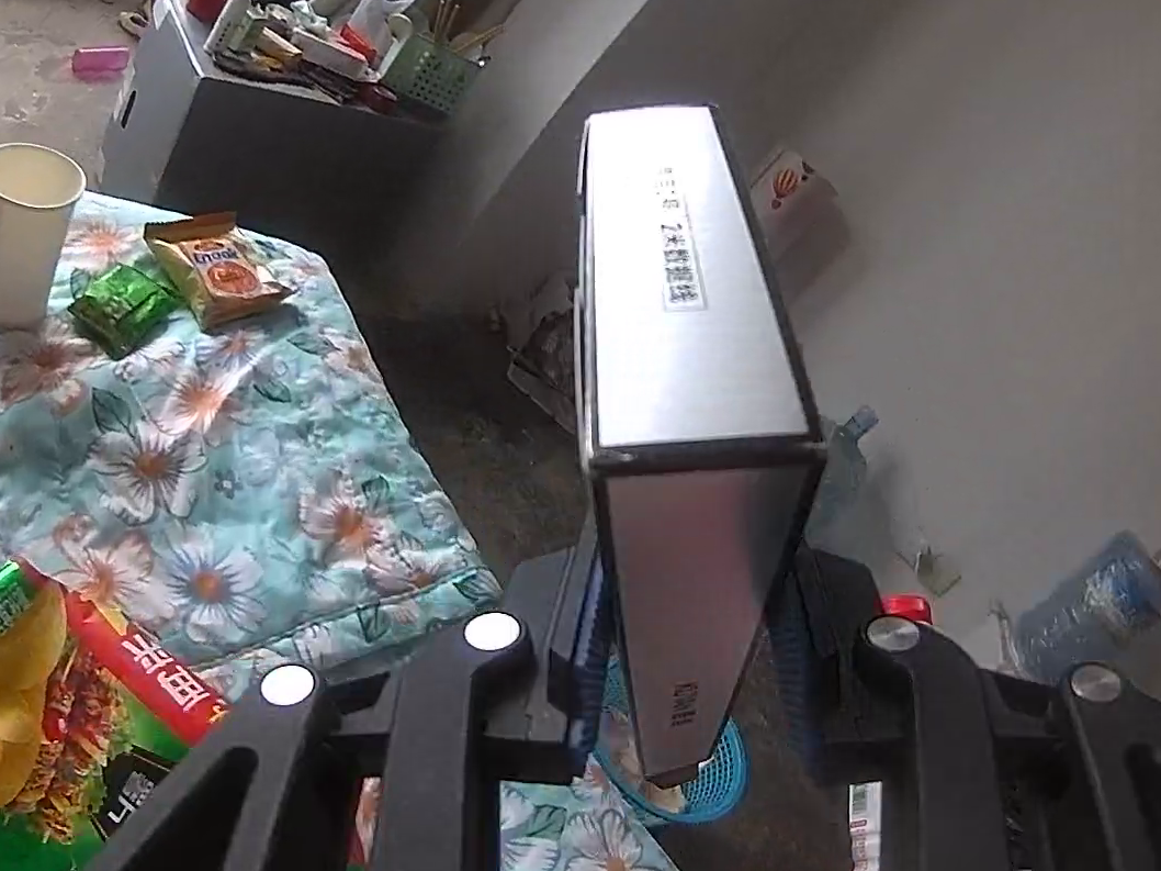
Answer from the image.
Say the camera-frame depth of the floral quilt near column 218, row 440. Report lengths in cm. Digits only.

31.3

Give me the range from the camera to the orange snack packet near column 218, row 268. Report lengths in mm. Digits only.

393

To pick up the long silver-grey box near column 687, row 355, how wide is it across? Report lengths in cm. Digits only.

2.4

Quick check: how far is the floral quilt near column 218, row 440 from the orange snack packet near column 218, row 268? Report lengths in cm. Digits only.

14.9

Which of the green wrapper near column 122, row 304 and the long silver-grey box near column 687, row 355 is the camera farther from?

green wrapper

